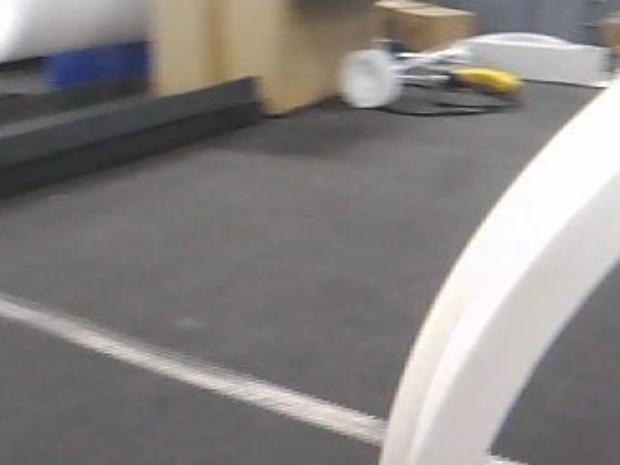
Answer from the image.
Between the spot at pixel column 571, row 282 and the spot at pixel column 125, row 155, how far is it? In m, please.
1.37 m
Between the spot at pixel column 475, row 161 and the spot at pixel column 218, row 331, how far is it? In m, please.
0.69 m
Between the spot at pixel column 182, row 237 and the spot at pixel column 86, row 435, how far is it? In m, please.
0.42 m
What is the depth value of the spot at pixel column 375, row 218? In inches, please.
47 in
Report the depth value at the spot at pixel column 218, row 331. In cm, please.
90 cm
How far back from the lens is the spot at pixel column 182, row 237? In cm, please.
112 cm
